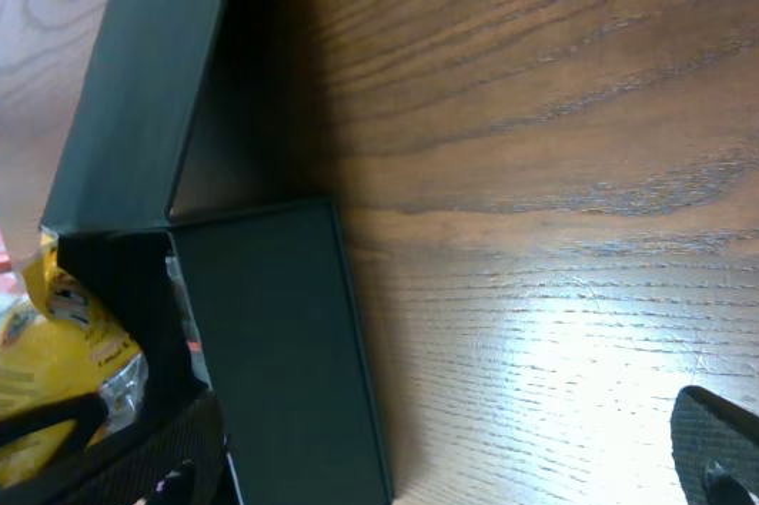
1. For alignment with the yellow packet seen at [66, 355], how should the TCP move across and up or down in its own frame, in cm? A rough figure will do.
Left: 20 cm, down: 8 cm
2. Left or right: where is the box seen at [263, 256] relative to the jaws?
Left
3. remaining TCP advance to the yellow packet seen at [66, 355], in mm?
125 mm
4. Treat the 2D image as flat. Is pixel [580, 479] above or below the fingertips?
Below
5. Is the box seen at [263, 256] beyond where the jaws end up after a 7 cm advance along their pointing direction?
Yep
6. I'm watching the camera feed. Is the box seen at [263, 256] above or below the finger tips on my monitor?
Above
